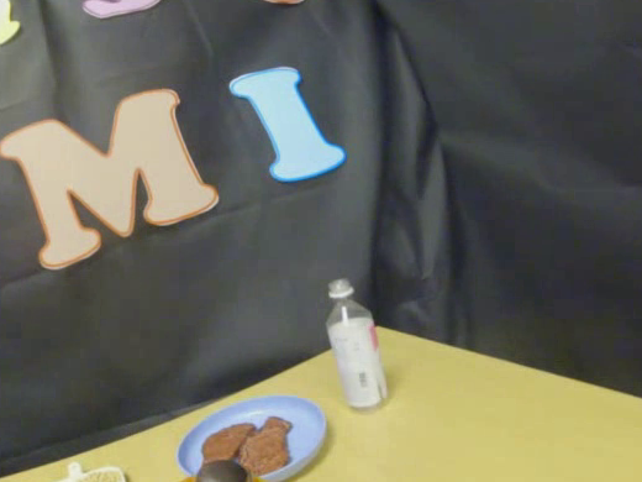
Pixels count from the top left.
As for the point at (308, 441) and the point at (253, 367), the farther away is the point at (253, 367).
Between the point at (412, 184) and the point at (270, 444), the nearer to the camera turns out to be the point at (270, 444).
The Euclidean distance from the point at (541, 340) to the point at (151, 158) measures 1088 millimetres.
Measured from the camera, the point at (73, 163) is 689 millimetres away.
In this image, the depth of the point at (151, 158) is roughly 778 millimetres.
Relative to the camera, the point at (541, 340) sits at a depth of 969 millimetres.
The point at (308, 441) lies at a distance from the point at (270, 444) of about 51 millimetres.
